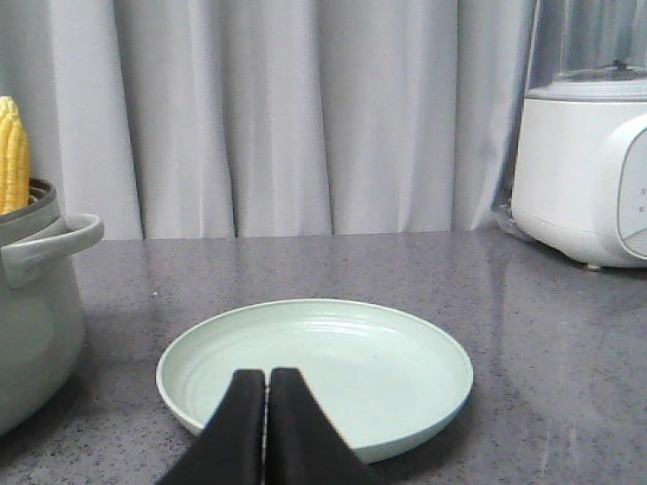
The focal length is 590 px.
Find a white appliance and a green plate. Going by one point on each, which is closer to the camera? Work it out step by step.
White appliance: at (581, 166), depth ≈ 55.9 cm
Green plate: at (363, 356), depth ≈ 41.6 cm
Depths: 41.6 < 55.9
Closer to the camera: green plate
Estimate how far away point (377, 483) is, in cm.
7.8
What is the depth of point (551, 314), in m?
0.498
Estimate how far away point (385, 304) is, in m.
0.533
